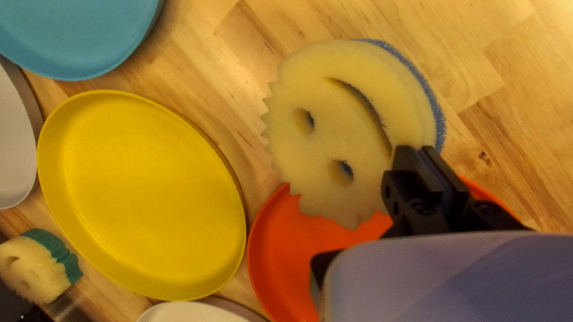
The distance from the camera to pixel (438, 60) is 22.3 centimeters.
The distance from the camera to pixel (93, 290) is 45.8 centimeters.
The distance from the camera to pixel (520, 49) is 20.8 centimeters.
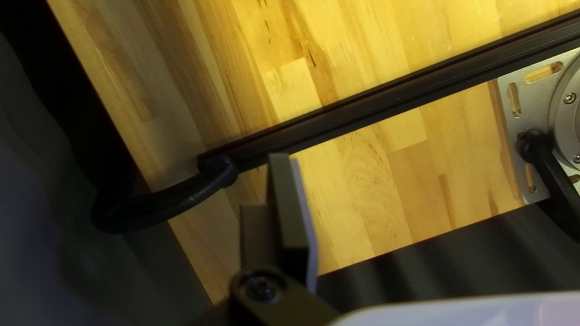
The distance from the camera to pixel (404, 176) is 49.7 centimeters.
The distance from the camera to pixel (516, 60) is 45.8 centimeters.
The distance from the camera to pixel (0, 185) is 42.0 centimeters.
